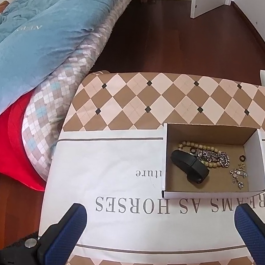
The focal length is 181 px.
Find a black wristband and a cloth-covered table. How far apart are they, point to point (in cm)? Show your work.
Black wristband: at (189, 165), depth ≈ 30.5 cm
Cloth-covered table: at (128, 226), depth ≈ 31.2 cm
Difference in the image plane ≈ 15.7 cm
Depth difference = 31.2 - 30.5 = 0.7 cm
Total distance = sqrt(difference in the image plane^2 + depth difference^2) = sqrt(15.7^2 + 0.7^2) = 15.7 cm
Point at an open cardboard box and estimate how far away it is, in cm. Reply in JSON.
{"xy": [255, 152], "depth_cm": 31.3}
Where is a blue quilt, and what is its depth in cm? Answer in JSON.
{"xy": [25, 40], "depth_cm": 32.5}
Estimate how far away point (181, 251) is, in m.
0.292
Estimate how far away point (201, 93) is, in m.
0.426
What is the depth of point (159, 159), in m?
0.362
